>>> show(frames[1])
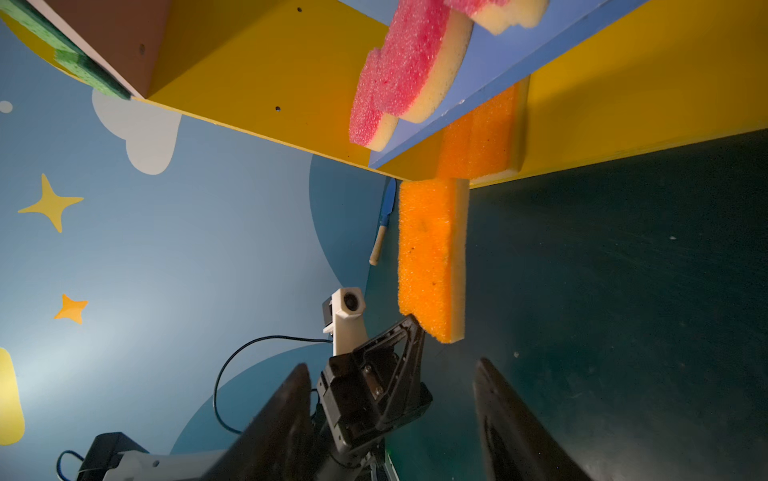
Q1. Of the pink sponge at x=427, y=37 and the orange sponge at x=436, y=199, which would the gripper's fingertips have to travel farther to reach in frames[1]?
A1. The pink sponge.

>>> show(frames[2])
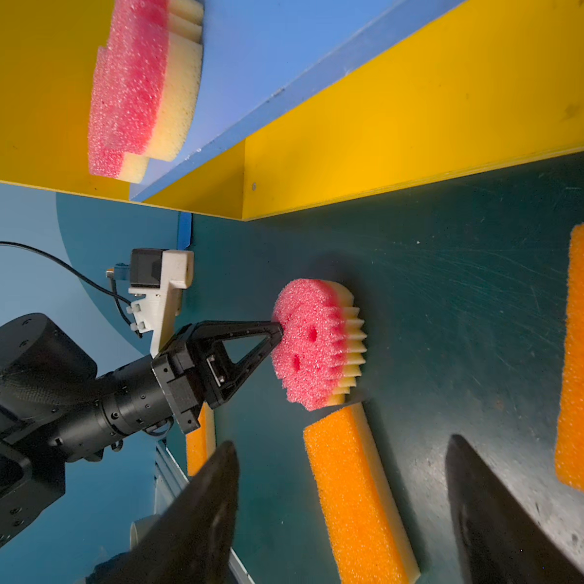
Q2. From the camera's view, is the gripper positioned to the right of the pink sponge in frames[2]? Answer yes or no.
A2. Yes.

